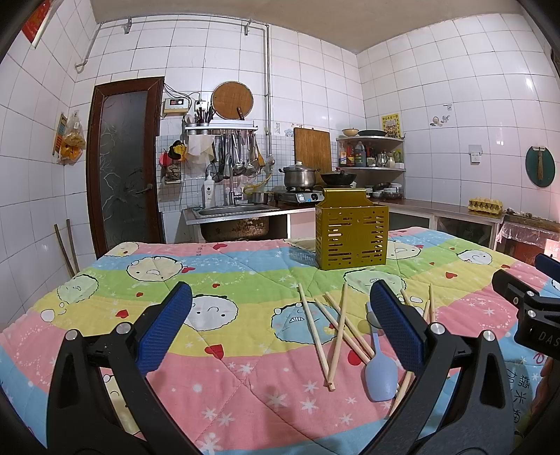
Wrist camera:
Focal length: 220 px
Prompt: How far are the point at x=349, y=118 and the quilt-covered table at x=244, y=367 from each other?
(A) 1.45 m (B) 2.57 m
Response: (B)

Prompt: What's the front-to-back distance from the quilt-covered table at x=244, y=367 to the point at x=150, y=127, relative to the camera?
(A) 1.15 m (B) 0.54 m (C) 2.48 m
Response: (A)

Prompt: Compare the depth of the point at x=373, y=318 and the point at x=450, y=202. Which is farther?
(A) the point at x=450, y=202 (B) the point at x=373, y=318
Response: (A)

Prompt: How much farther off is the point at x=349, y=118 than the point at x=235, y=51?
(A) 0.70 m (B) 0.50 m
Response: (A)

